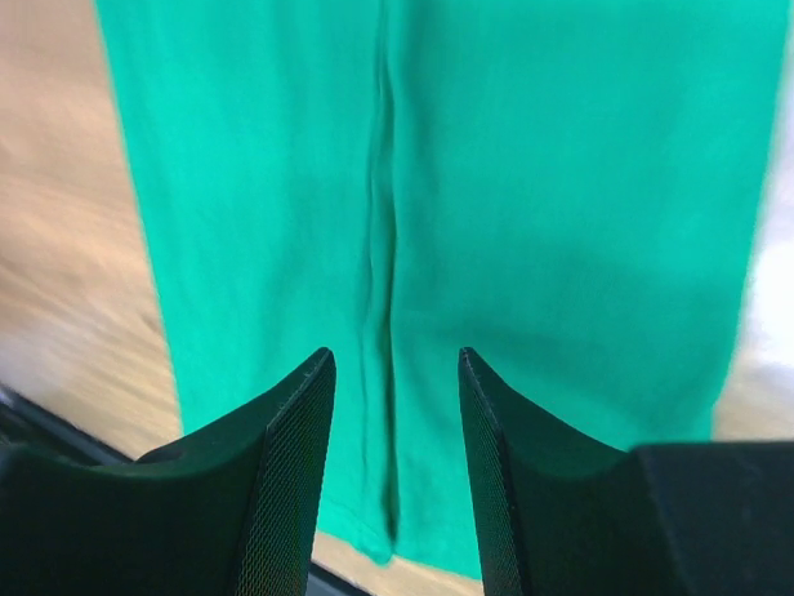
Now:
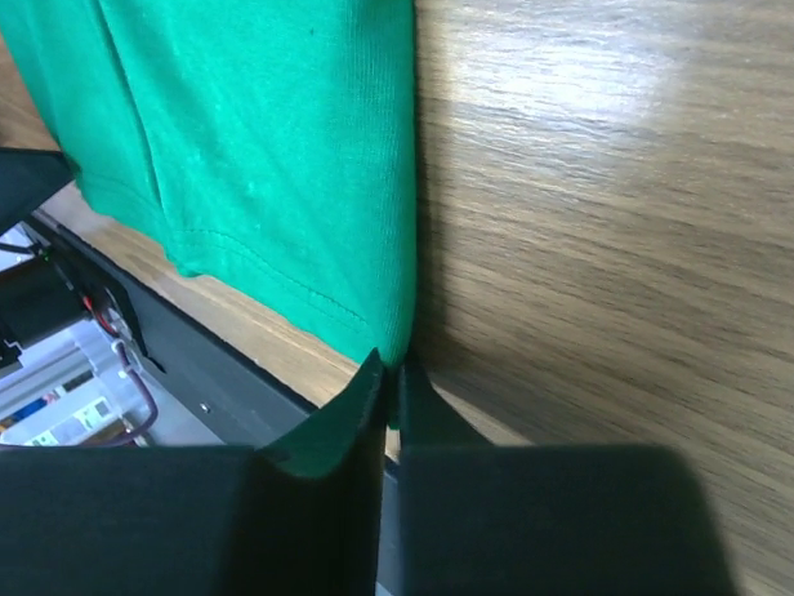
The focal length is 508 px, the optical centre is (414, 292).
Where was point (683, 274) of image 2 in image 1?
out of view
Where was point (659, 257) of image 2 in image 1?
out of view
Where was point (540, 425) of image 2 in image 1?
out of view
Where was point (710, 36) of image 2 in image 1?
out of view
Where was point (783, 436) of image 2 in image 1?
out of view
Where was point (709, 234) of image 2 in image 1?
out of view
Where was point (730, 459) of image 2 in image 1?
out of view
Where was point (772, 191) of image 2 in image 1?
out of view
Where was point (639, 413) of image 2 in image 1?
out of view
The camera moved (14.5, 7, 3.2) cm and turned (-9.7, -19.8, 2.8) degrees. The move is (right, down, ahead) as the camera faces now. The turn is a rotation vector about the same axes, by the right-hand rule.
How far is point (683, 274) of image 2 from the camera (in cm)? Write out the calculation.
In image 1: out of view, so can't triangulate
Depth by eye ~ 8.3 cm
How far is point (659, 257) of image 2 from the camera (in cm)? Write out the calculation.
In image 1: out of view, so can't triangulate
Depth by eye ~ 8.4 cm
